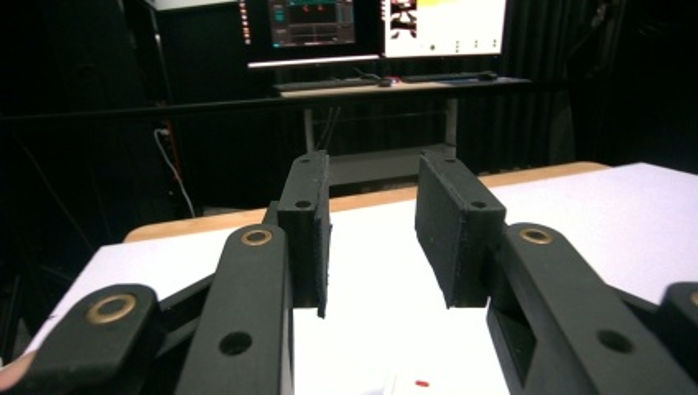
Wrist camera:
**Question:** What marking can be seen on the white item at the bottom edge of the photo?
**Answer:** A small red mark

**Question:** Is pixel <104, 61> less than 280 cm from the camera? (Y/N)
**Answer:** Y

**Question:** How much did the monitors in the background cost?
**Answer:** The photo can't tell us that.

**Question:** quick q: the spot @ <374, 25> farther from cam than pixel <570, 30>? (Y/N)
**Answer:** N

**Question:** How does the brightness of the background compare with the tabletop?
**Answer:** The background is mostly dark, while the tabletop is very bright.

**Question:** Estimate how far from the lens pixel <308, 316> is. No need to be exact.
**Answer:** 28 cm

